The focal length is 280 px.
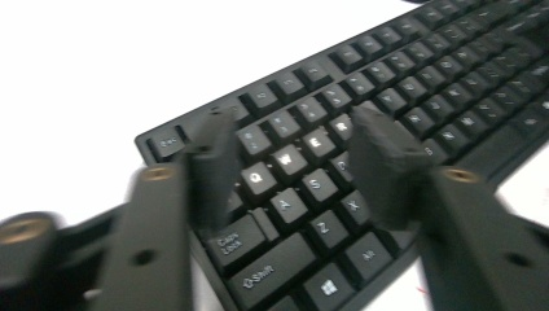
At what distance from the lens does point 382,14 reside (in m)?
0.240

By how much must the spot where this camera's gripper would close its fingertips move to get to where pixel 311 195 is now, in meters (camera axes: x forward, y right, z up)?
(0.029, 0.013, -0.024)

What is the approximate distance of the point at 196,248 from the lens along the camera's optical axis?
12.3cm

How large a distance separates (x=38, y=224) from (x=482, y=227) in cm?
9.7

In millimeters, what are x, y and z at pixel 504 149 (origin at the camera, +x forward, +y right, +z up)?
(162, 134, 3)

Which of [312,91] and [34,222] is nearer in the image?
[34,222]

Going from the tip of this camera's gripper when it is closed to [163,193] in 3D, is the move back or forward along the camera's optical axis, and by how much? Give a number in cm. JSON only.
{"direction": "back", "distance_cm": 3.7}

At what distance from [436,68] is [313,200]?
129 millimetres

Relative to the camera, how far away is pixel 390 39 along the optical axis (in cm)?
19.0

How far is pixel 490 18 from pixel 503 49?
0.098 ft

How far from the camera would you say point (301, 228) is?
132 mm

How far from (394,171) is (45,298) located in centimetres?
8.6

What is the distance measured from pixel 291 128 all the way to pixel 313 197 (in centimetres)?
3.9

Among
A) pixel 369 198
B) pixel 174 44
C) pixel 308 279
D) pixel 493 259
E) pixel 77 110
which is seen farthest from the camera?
pixel 174 44

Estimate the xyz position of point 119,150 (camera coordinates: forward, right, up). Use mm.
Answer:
(159, -88, 3)

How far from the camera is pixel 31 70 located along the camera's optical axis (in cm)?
17.8

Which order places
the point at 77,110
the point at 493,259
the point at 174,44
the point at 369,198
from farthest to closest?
1. the point at 174,44
2. the point at 77,110
3. the point at 369,198
4. the point at 493,259

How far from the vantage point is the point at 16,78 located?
17.4 centimetres

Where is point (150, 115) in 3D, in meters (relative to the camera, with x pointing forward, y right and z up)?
(0.170, -0.075, 0.024)

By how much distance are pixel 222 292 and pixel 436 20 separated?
0.228 meters

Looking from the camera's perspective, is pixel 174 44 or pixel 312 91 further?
pixel 174 44

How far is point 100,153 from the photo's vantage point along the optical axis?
157 millimetres

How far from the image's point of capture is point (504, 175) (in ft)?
0.523

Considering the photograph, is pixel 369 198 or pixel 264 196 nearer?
pixel 369 198

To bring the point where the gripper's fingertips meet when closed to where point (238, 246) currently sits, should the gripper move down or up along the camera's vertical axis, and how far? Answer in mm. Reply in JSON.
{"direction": "down", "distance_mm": 44}

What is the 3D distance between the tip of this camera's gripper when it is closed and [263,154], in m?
0.039

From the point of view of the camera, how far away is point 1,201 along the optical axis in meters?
0.140
